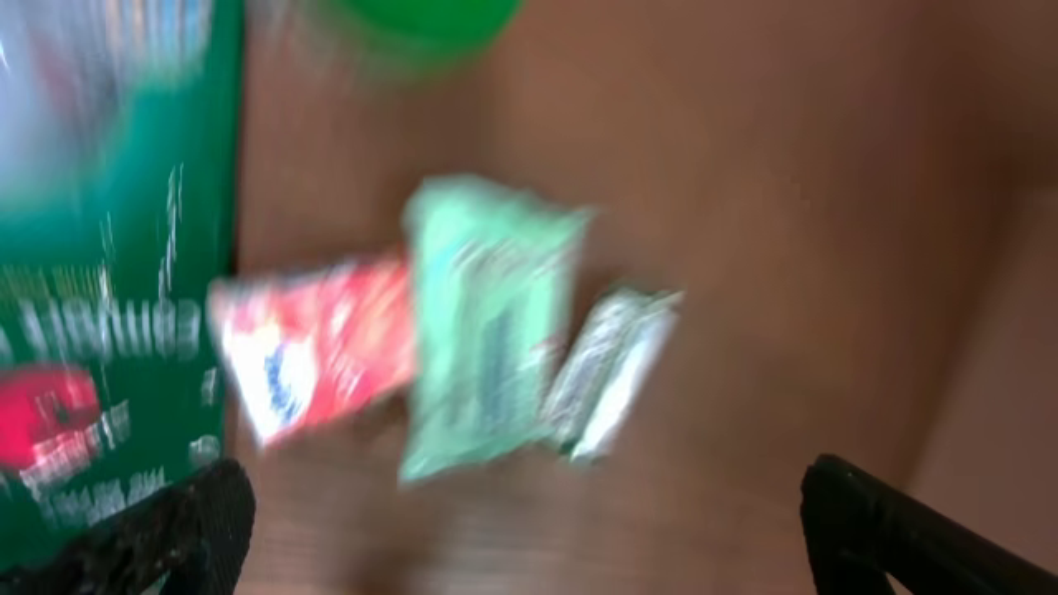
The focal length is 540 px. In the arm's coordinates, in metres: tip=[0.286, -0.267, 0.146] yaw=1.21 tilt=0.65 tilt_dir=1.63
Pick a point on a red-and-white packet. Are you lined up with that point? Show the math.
Red-and-white packet: at (314, 331)
Where the gripper would land, going straight down: (327, 326)
Error right in the image ~ -0.005 m
Error up in the image ~ -0.002 m
Image right, in the arm's axes = (cos(yaw), sin(yaw)) = (cos(1.21), sin(1.21)) = (0.353, 0.936)
Image up, in the arm's axes = (-sin(yaw), cos(yaw)) = (-0.936, 0.353)
Move = error right * image right + error up * image up = -0.005 * (0.353, 0.936) + (-0.002) * (-0.936, 0.353) = (0.000, -0.005) m
Goal = tip + move = (0.286, -0.267) + (0.000, -0.005) = (0.286, -0.272) m
Distance to move = sqrt(0.000**2 + (-0.005)**2) = 0.005 m
Lined up (within 0.02 m)? 0.005 < 0.02, so yes
